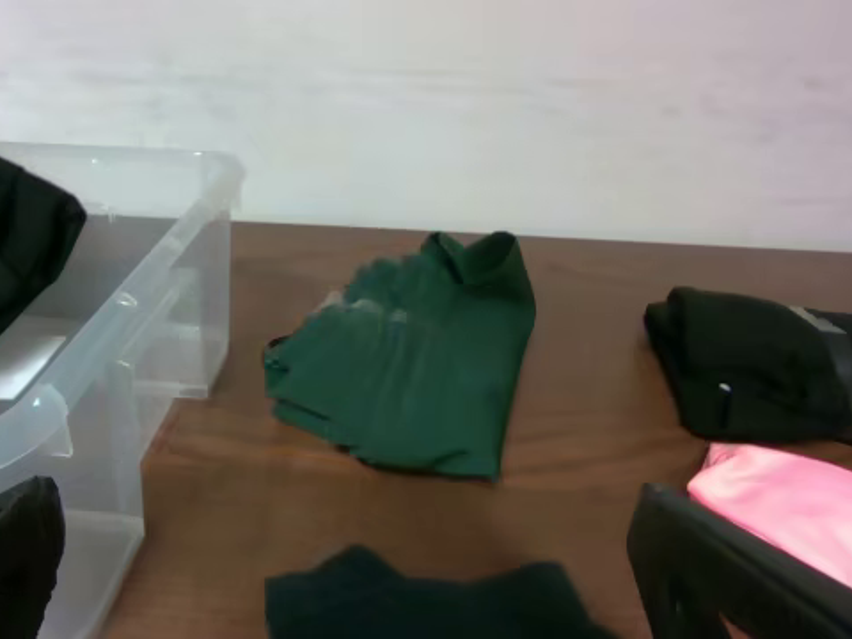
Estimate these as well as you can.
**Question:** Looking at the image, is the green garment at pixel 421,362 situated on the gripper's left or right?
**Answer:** For the green garment at pixel 421,362, it's right.

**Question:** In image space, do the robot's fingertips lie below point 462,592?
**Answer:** No.

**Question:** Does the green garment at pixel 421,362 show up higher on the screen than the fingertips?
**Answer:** Yes.

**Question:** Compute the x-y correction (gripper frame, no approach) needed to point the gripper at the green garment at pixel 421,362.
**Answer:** Go 0.043 metres to the right and 0.090 metres down.

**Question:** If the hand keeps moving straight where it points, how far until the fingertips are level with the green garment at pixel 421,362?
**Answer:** About 0.219 metres, forward only.

